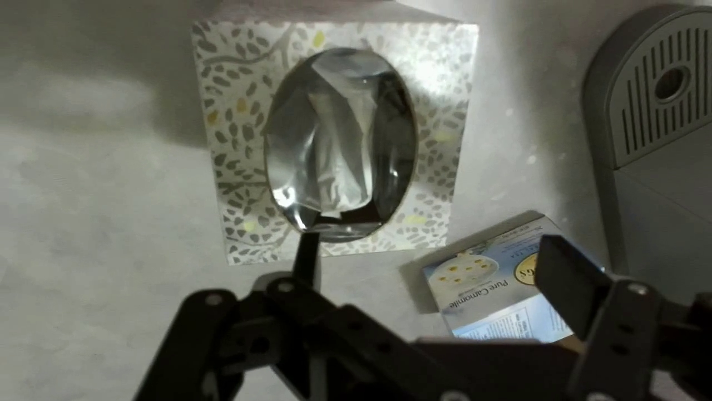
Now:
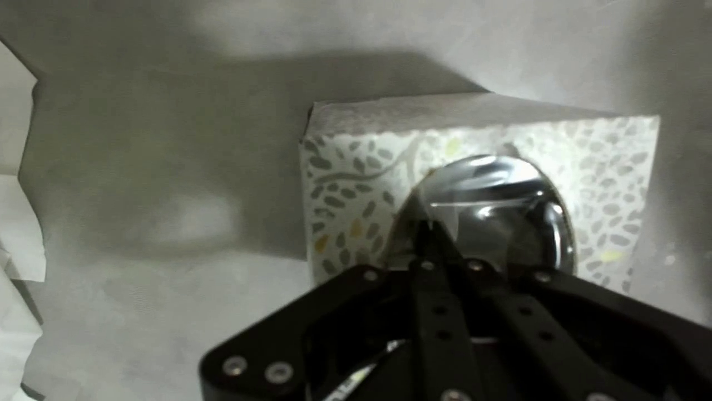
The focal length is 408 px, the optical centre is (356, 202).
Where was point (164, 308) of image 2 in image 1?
[85, 192]
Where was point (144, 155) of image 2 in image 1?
[47, 37]
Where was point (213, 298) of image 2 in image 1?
[133, 183]
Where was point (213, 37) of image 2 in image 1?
out of view
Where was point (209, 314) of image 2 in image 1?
[130, 198]
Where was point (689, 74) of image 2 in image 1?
out of view
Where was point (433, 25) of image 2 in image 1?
out of view
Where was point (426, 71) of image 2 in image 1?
out of view
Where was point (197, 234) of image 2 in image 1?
[111, 121]
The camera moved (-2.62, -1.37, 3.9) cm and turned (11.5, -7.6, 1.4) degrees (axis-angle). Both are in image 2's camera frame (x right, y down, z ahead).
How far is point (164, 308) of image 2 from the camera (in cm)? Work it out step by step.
Same point in image 1: (85, 192)
Lens distortion: small
With the camera's turn undone = (85, 192) rotated by (-11.5, 7.6, -1.4) degrees = (154, 278)
Shift in y = 278 - 308 = -30 px
Pixels from centre = 278 - 202 = 76 px
Depth = (focal length × move down - pixels from centre × move ahead) / shift = (408 × (-1.37) - 76 × 3.9) / (-30) = (-558.96 - 296.4) / (-30) = -855.36 / (-30) = 28.5 cm
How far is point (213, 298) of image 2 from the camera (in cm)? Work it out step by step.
Same point in image 1: (133, 183)
Lens distortion: small
With the camera's turn undone = (133, 183) rotated by (-11.5, 7.6, -1.4) degrees = (197, 269)
Shift in y = 269 - 298 = -29 px
Pixels from centre = 269 - 202 = 67 px
Depth = (focal length × move down - pixels from centre × move ahead) / shift = (408 × (-1.37) - 67 × 3.9) / (-29) = (-558.96 - 261.3) / (-29) = -820.26 / (-29) = 28.3 cm
